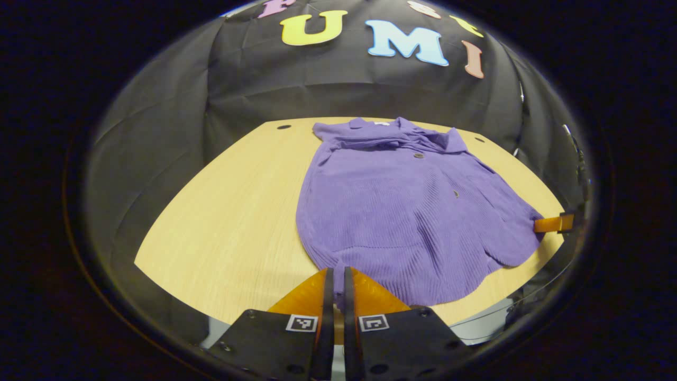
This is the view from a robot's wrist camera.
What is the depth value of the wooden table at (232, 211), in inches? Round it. Approx. 9 inches
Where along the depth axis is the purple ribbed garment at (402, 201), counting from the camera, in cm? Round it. Approx. 24 centimeters
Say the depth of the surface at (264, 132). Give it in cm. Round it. Approx. 58 centimeters
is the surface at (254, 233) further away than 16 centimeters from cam Yes
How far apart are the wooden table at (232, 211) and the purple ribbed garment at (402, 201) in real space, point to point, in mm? Approx. 271 millimeters
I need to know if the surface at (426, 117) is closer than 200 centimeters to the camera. Yes
